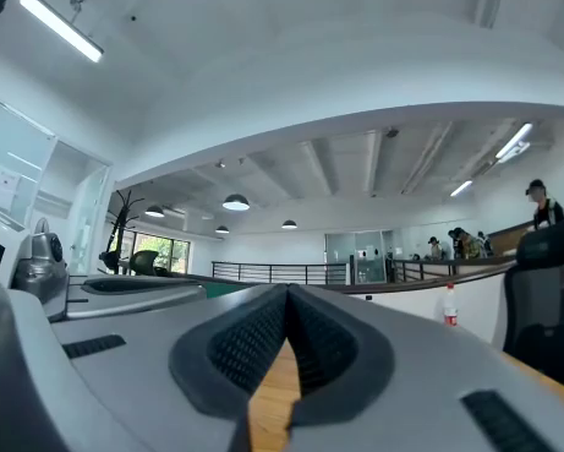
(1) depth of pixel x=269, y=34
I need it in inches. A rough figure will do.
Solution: 61 inches.
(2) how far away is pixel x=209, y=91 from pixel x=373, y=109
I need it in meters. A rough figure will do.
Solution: 1.93 meters.
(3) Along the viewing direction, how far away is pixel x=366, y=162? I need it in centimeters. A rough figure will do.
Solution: 426 centimeters.
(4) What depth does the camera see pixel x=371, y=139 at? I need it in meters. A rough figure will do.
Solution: 3.30 meters.
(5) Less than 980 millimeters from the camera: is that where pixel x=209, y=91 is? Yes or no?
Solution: No.
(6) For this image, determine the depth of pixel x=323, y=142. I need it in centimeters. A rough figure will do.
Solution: 367 centimeters.
